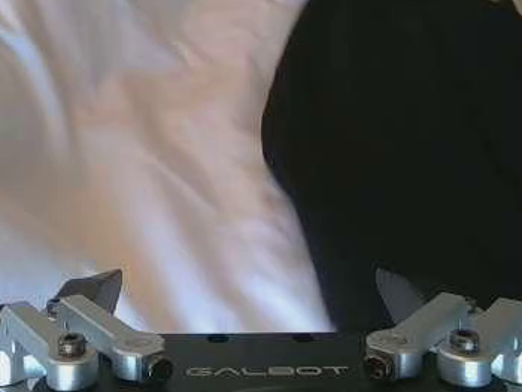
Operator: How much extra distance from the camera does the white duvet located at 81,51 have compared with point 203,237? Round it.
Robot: 6 centimeters
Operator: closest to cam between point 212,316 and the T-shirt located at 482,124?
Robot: Point 212,316
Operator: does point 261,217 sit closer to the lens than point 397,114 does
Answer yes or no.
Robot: Yes
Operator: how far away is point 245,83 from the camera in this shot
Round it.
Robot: 39 centimeters
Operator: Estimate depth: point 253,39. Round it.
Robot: 43 centimeters
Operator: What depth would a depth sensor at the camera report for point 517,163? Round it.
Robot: 40 centimeters
